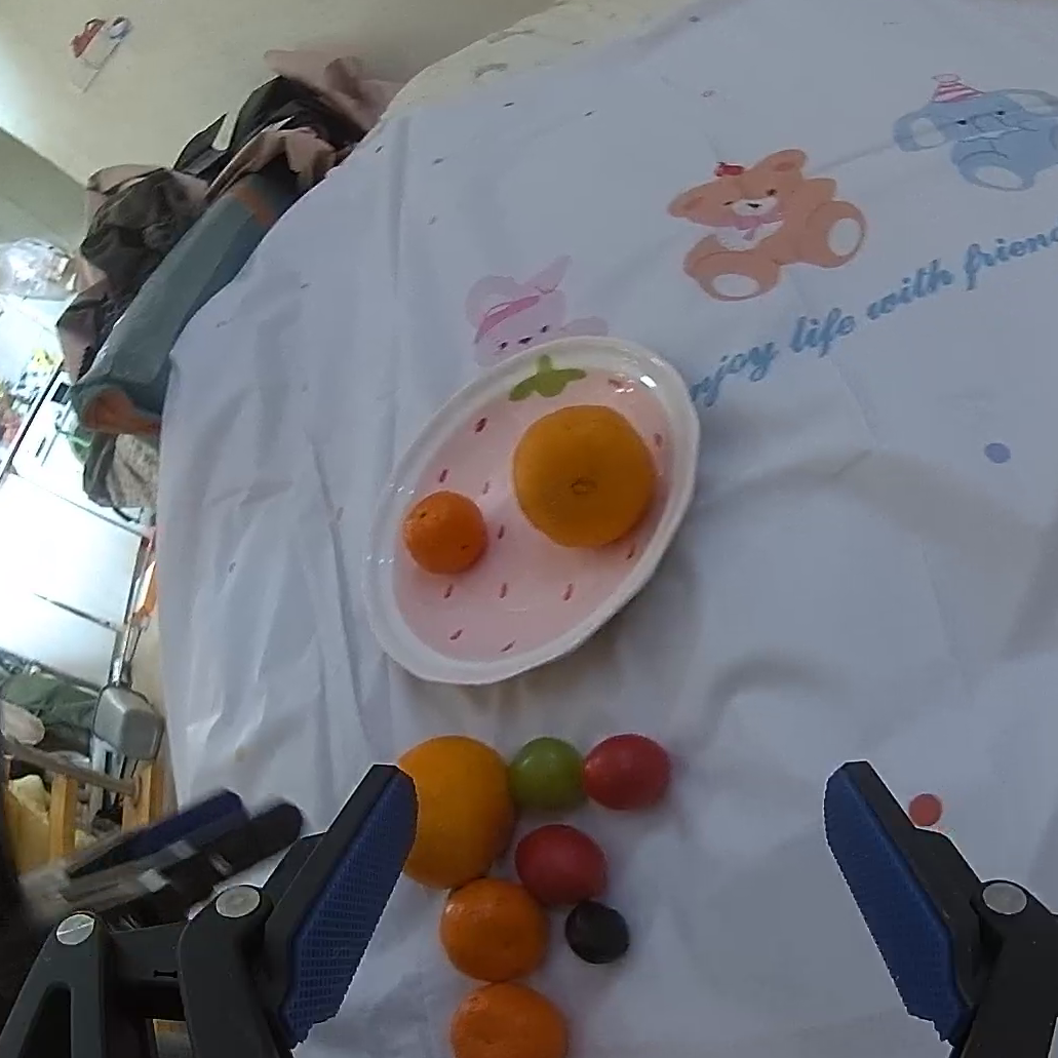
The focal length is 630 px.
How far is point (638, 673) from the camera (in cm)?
25.8
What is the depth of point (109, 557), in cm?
203.3
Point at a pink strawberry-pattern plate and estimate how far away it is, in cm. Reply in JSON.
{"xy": [534, 596], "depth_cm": 30.9}
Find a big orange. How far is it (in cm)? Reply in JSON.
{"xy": [466, 810], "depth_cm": 23.3}
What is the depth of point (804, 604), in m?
0.227
